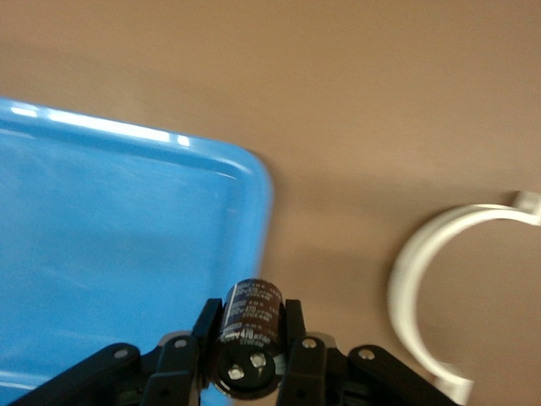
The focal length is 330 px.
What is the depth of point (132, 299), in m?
0.28
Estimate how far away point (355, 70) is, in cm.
26.5
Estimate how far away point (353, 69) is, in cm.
26.5
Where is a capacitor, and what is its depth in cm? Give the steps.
Pixel: (247, 367)
Endpoints: (219, 331), (283, 348)
Apparent size = √((283 - 219)² + (348 - 331)²) = 66 px
Physical size ≈ 2.5 cm
Distance from the camera = focal length · physical size / apparent size = 330 · 2.5 / 66 = 12.5 cm
